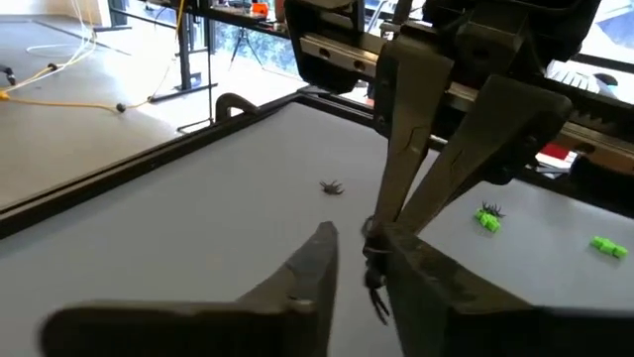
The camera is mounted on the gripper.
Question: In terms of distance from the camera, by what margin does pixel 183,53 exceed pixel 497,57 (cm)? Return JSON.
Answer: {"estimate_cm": 245.2}

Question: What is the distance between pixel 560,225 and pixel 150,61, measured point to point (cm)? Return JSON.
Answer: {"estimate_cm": 374.0}

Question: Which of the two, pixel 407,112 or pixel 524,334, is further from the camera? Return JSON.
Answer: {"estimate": "pixel 407,112"}

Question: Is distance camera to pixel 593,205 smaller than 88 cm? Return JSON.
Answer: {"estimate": true}

